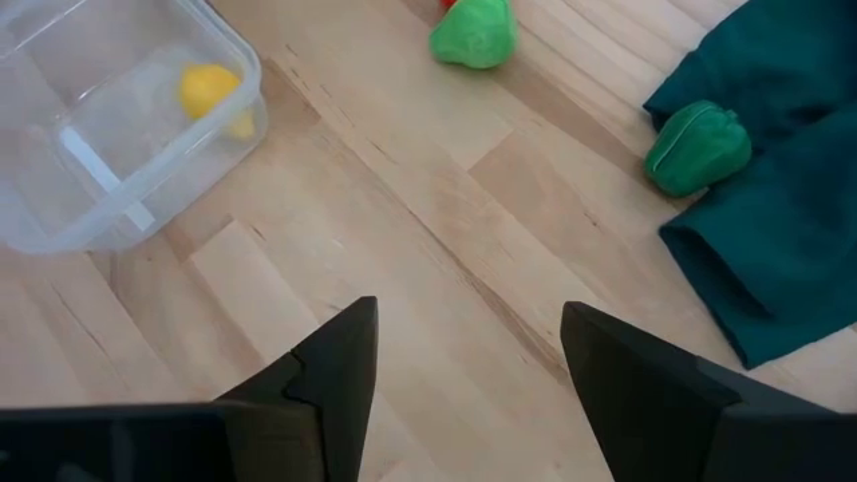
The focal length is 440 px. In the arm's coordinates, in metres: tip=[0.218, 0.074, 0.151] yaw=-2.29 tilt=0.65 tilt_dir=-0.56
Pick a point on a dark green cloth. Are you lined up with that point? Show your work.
Dark green cloth: at (790, 174)
Going straight down, the gripper lands at: (476, 350)
Offset right in the picture ≈ 0.187 m
Offset up in the picture ≈ 0.099 m
Picture right, in the arm's axes = (cos(yaw), sin(yaw)) = (cos(-2.29), sin(-2.29)) = (-0.659, -0.752)
Picture up, in the arm's axes = (-sin(yaw), cos(yaw)) = (0.752, -0.659)
Move = offset right · picture right + offset up · picture up = 0.187 · (-0.659, -0.752) + 0.099 · (0.752, -0.659) = (-0.049, -0.206) m
Target = tip + move = (0.218, 0.074) + (-0.049, -0.206) = (0.169, -0.132) m
Length of the move = √((-0.049)² + (-0.206)²) = 0.212 m
Lined up (within 0.02 m)? 0.212 ≥ 0.02, so no
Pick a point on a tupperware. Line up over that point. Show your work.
Tupperware: at (107, 147)
Going straight down, the gripper lands at: (476, 350)
Offset right in the picture ≈ -0.268 m
Offset up in the picture ≈ 0.147 m
Picture right, in the arm's axes = (cos(yaw), sin(yaw)) = (cos(-2.29), sin(-2.29)) = (-0.659, -0.752)
Picture up, in the arm's axes = (-sin(yaw), cos(yaw)) = (0.752, -0.659)
Move = offset right · picture right + offset up · picture up = -0.268 · (-0.659, -0.752) + 0.147 · (0.752, -0.659) = (0.287, 0.105) m
Target = tip + move = (0.218, 0.074) + (0.287, 0.105) = (0.505, 0.179) m
Length of the move = √(0.287² + 0.105²) = 0.306 m
Lined up before the move (within 0.02 m)? 0.306 ≥ 0.02, so no
